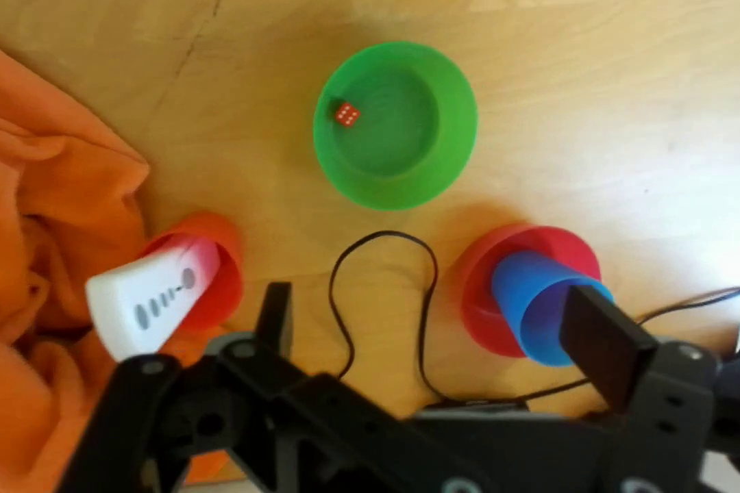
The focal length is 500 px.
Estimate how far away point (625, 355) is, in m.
0.127
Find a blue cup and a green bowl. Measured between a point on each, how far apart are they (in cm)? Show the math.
Blue cup: pixel (534, 279), depth ≈ 39.3 cm
Green bowl: pixel (393, 159), depth ≈ 41.3 cm
Gap across the image ≈ 14.5 cm
Depth gap = 41.3 - 39.3 = 2.0 cm
Straight-line distance = √(gap across the image² + depth gap²) = √(14.5² + 2.0²) = 14.6 cm
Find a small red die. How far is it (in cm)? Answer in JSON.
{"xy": [347, 114], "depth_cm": 38.2}
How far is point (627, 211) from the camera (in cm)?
44.7
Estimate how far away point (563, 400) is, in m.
0.518
